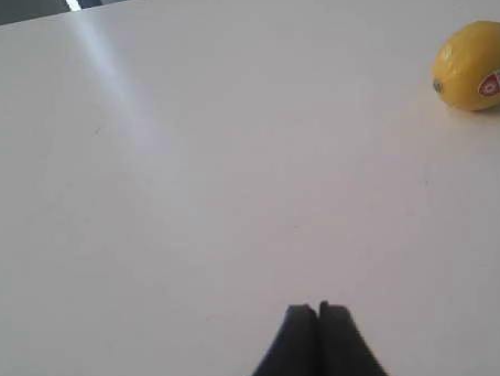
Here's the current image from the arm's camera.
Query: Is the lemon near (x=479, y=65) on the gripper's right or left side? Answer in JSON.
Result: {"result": "right"}
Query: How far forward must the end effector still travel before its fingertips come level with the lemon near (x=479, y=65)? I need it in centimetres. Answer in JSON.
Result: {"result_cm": 25.1}
